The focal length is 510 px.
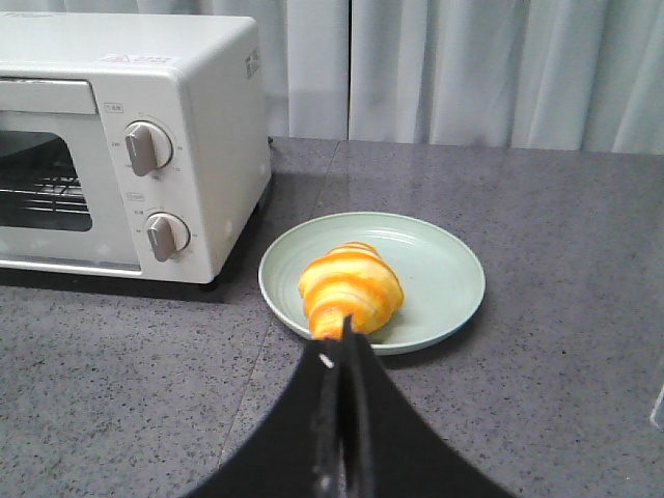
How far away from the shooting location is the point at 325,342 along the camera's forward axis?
0.110 metres

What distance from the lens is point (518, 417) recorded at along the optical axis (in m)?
0.351

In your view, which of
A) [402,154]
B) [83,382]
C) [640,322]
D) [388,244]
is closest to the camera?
[83,382]

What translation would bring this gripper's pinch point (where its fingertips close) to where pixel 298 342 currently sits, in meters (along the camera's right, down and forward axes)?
(-0.028, 0.053, 0.296)

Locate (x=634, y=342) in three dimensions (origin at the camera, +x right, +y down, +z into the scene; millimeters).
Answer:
(243, 84, 410)

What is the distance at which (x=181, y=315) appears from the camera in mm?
440

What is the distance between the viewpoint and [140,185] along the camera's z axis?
38.7 centimetres

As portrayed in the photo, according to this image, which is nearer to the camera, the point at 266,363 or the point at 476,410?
the point at 476,410

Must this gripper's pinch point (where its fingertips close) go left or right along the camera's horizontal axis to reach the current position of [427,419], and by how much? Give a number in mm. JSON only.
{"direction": "right", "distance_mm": 65}

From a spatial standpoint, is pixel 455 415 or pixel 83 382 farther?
pixel 83 382

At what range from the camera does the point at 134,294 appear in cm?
46.6

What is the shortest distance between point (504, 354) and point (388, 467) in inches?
14.29

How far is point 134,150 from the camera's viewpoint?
0.356 m

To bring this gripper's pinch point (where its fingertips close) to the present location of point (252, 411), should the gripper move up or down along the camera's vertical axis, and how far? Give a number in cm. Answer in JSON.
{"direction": "down", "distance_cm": 8.9}

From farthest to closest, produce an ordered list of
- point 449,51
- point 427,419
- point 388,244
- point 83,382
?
point 449,51 > point 388,244 > point 83,382 > point 427,419

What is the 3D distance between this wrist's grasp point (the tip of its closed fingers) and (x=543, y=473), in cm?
26.5

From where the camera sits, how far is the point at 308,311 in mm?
379

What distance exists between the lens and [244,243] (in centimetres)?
53.5

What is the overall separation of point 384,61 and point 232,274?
1.278 ft

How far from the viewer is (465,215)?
1.904ft

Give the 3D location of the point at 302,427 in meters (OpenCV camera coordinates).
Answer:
(-0.004, 0.029, 0.077)

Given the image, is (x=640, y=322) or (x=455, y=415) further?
(x=640, y=322)

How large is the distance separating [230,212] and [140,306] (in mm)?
114

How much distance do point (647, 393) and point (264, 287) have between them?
29.7 cm

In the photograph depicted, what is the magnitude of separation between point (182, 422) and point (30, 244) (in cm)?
22.0

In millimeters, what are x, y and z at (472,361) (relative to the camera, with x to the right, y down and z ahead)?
(110, 96, 394)

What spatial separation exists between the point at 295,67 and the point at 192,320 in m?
0.428
